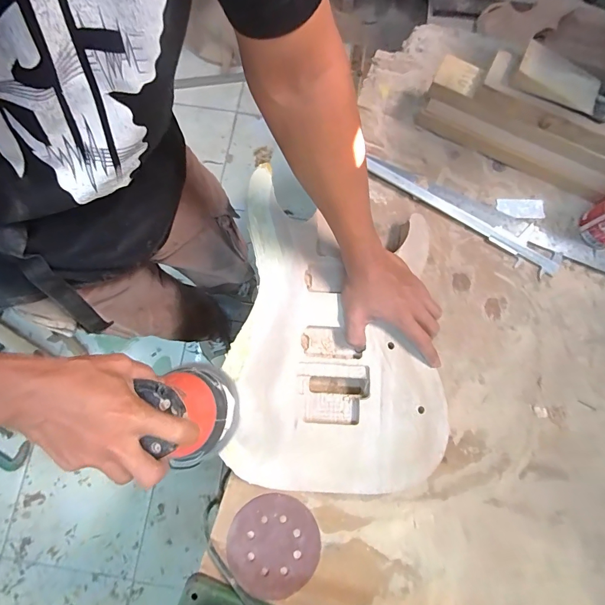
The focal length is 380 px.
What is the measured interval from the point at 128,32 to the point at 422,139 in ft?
1.707

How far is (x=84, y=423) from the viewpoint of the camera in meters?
0.313

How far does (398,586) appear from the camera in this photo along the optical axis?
0.479 meters

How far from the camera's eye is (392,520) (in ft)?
1.623

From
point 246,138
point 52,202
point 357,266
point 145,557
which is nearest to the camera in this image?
point 52,202

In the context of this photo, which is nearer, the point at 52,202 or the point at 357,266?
the point at 52,202

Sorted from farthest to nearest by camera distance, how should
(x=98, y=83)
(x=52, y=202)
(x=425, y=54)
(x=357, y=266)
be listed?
1. (x=425, y=54)
2. (x=357, y=266)
3. (x=52, y=202)
4. (x=98, y=83)

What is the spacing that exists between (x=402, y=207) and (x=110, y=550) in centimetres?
124.5

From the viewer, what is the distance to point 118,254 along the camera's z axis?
456 millimetres

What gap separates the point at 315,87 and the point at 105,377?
11.99 inches

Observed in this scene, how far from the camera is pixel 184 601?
1.484ft

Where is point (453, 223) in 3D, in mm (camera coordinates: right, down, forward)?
(237, -125, 589)

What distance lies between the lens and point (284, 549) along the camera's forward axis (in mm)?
485

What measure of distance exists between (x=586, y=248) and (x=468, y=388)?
29.2 centimetres

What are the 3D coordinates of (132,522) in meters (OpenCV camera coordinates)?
(-0.511, 0.662, 1.129)

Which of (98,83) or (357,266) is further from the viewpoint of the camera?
(357,266)

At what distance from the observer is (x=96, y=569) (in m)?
1.090

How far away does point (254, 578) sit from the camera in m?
0.479

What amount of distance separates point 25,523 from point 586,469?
1427mm

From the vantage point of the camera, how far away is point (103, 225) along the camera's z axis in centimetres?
40.1

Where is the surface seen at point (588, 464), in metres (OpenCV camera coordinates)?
(0.395, 0.224, 0.518)

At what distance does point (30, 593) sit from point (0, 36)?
1.466 meters

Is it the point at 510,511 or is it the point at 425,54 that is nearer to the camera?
the point at 510,511
